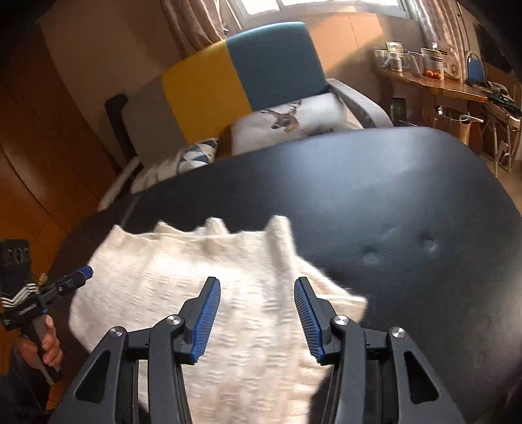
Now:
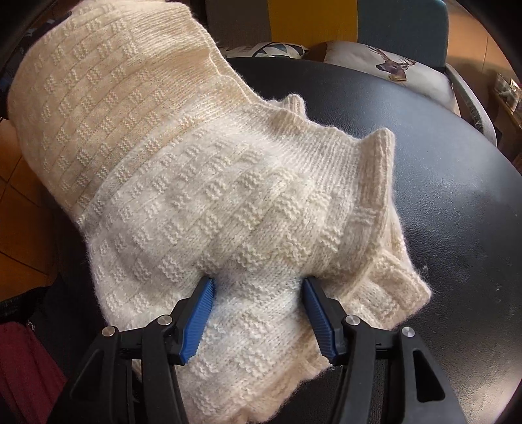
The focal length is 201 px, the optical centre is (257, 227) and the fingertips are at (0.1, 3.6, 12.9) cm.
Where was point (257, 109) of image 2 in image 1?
[190, 244]
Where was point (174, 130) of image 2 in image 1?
[146, 284]
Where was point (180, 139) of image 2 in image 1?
[152, 288]
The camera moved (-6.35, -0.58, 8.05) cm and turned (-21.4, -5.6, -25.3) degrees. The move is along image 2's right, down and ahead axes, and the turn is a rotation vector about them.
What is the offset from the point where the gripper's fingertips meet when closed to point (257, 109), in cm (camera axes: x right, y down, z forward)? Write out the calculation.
Match in image 1: (190, 244)
Lens distortion: too large to triangulate
Depth by eye: about 17.9 cm
Right of the camera: about 0.1 cm
Down from the camera: about -12.1 cm
From the fingertips = (right, down, depth) - fingertips = (0.1, -12.1, 17.9) - (0.1, 3.6, 12.9) = (0.0, -15.7, 5.0) cm
Would the fingertips close on that exact spot? no
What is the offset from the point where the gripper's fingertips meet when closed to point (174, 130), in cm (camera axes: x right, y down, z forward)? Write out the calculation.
Match in image 1: (146, 284)
Lens distortion: too large to triangulate
Depth by eye: about 15.6 cm
Right of the camera: about -7.5 cm
Down from the camera: about -8.8 cm
From the fingertips = (right, down, depth) - fingertips = (-7.5, -8.8, 15.6) - (0.1, 3.6, 12.9) = (-7.6, -12.4, 2.7) cm
Would the fingertips close on that exact spot? no
